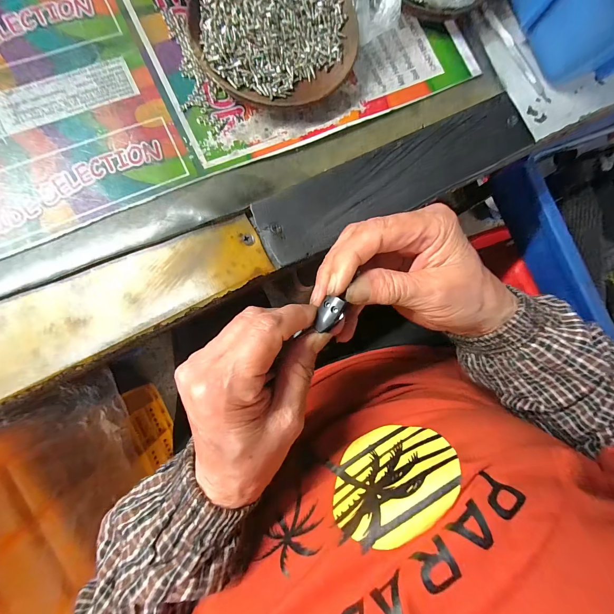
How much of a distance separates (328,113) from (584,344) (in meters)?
0.238

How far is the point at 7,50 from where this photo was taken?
0.645 ft

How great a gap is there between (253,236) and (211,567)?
197mm

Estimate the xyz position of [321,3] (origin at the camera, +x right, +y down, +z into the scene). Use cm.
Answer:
(1.0, -21.5, 21.0)

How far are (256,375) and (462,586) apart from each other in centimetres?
13.0

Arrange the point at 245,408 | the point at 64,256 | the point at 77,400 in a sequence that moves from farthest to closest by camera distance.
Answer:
the point at 77,400 > the point at 64,256 > the point at 245,408

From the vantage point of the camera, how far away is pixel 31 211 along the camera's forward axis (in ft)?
0.619

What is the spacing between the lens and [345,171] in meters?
0.212

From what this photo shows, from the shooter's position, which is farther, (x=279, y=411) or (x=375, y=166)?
(x=375, y=166)

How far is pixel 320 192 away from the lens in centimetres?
21.1

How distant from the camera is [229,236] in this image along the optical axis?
206 mm

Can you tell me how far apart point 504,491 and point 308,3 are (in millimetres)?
324

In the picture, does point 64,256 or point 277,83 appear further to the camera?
point 277,83

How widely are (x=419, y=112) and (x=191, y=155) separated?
6.98 inches

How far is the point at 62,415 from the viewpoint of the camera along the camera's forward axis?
0.454 m

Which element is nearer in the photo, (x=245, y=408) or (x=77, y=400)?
(x=245, y=408)

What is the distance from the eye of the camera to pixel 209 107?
0.696ft

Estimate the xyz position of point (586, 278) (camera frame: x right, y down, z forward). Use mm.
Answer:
(297, -30, 316)

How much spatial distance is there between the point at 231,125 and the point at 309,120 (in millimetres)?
57

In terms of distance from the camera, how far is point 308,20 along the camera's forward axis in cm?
20.9

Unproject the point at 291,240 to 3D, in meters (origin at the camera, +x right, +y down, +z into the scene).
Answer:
(-0.011, -0.045, 0.204)

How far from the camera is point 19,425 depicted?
0.397 m

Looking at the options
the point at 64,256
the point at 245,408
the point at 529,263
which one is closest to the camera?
the point at 245,408
